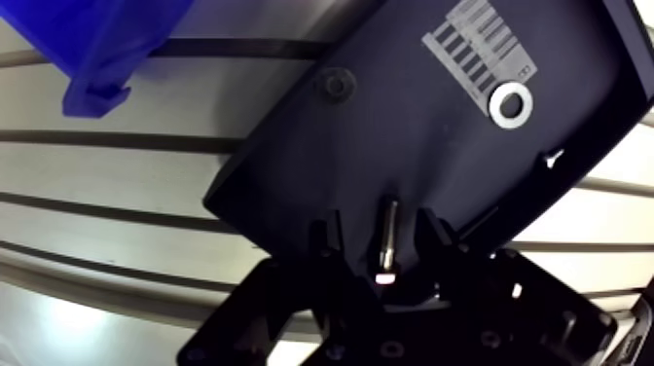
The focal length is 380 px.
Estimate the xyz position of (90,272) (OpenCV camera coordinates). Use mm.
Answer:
(-166, 63, 237)

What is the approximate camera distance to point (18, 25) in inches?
4.55

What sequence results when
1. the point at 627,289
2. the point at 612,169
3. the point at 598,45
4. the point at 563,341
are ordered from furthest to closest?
the point at 627,289
the point at 612,169
the point at 598,45
the point at 563,341

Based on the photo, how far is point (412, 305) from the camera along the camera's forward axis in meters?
0.195

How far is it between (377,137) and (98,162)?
15.5cm

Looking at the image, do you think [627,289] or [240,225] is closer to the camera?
[240,225]

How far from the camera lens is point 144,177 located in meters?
0.194

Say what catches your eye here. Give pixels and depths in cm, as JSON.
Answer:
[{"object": "tray", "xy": [409, 128], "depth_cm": 16.8}]

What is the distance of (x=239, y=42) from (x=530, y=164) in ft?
0.520

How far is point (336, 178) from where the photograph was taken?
0.183 metres

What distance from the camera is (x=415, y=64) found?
15.3 centimetres

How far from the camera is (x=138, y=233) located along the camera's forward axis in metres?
0.214

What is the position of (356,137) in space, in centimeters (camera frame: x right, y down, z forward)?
(2.0, -2.3, 17.2)

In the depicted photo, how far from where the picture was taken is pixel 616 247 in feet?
0.702

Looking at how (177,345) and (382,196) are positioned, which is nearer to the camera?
(382,196)

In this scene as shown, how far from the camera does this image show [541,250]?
0.702 ft

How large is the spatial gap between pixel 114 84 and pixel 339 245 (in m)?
0.112

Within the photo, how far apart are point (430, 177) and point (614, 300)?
0.241 m
